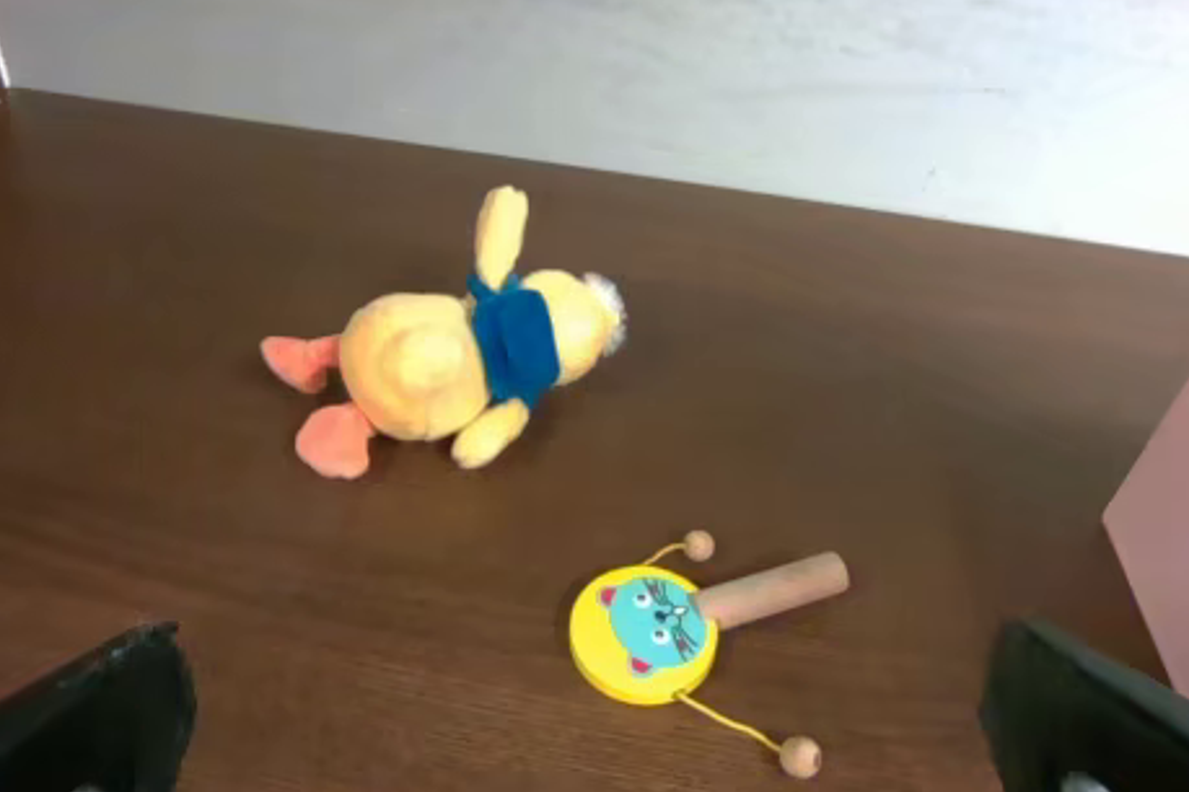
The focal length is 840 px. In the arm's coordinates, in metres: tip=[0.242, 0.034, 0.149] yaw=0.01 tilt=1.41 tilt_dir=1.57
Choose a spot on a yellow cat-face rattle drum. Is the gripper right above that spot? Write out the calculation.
Yellow cat-face rattle drum: at (646, 622)
Spot straight below the gripper: below the picture
Gap right in the picture ≈ 0.033 m
Gap up in the picture ≈ 0.123 m
Picture right, in the arm's axes = (cos(yaw), sin(yaw)) = (cos(0.01), sin(0.01)) = (1.000, 0.010)
Picture up, in the arm's axes = (-sin(yaw), cos(yaw)) = (-0.010, 1.000)
Move = gap right × picture right + gap up × picture up = 0.033 × (1.000, 0.010) + 0.123 × (-0.010, 1.000) = (0.032, 0.123) m
Target = tip + move = (0.242, 0.034) + (0.032, 0.123) = (0.274, 0.157) m
Distance to move = √(0.032² + 0.123²) = 0.127 m
Lined up (within 0.02 m)? 0.127 ≥ 0.02, so no
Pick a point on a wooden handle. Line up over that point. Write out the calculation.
Wooden handle: at (760, 596)
Spot straight below the gripper: below the picture
Gap right in the picture ≈ 0.074 m
Gap up in the picture ≈ 0.136 m
Picture right, in the arm's axes = (cos(yaw), sin(yaw)) = (cos(0.01), sin(0.01)) = (1.000, 0.010)
Picture up, in the arm's axes = (-sin(yaw), cos(yaw)) = (-0.010, 1.000)
Move = gap right × picture right + gap up × picture up = 0.074 × (1.000, 0.010) + 0.136 × (-0.010, 1.000) = (0.073, 0.137) m
Target = tip + move = (0.242, 0.034) + (0.073, 0.137) = (0.315, 0.171) m
Distance to move = √(0.073² + 0.137²) = 0.155 m
Lined up to begin with (within 0.02 m)? 0.155 ≥ 0.02, so no
